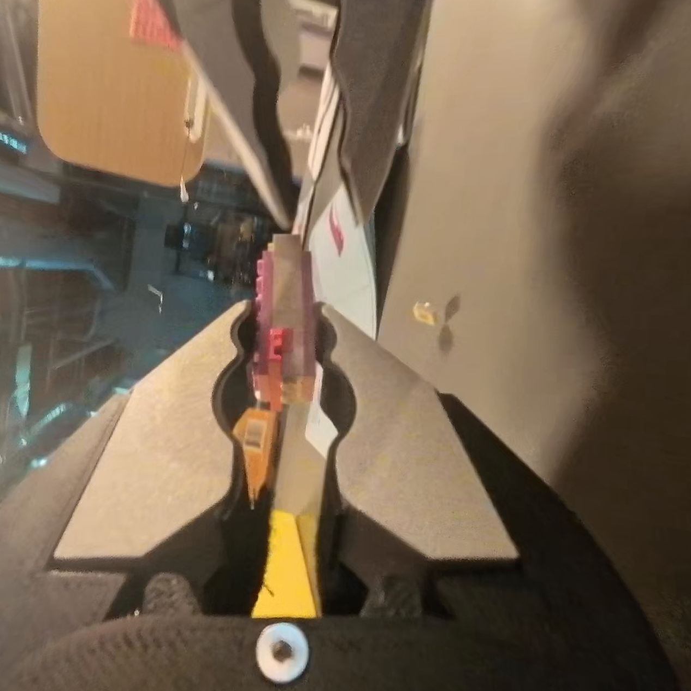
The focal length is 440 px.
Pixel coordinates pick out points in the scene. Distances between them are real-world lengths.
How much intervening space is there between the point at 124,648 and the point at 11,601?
0.020m

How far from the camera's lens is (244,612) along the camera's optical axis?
0.220 meters

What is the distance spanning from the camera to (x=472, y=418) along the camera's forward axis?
94 millimetres

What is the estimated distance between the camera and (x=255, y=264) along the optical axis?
484.5cm

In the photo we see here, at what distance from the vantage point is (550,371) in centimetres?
12.1

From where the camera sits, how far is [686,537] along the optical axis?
0.084 metres

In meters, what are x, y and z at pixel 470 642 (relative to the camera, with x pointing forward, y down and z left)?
(0.053, 0.035, -0.014)

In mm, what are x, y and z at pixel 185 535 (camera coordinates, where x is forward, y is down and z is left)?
(63, 29, 25)

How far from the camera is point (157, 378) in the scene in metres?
0.094

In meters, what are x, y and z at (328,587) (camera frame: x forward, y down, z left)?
(0.233, 0.130, 0.012)

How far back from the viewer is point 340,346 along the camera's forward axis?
11.2 centimetres

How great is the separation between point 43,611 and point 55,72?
682 millimetres

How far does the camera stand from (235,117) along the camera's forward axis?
13.3 cm

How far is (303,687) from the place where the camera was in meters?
0.047
